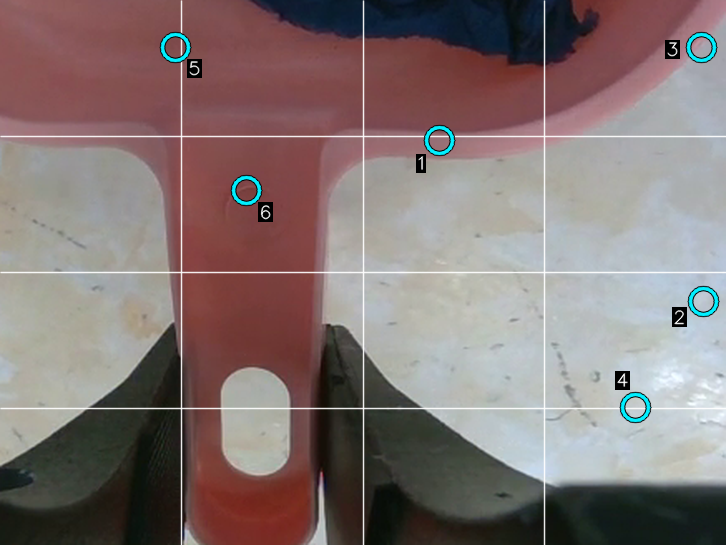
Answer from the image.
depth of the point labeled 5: 129 mm
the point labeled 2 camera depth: 185 mm
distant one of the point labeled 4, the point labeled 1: The point labeled 4
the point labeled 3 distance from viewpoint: 151 mm
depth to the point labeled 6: 111 mm
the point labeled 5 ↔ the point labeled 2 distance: 137 mm
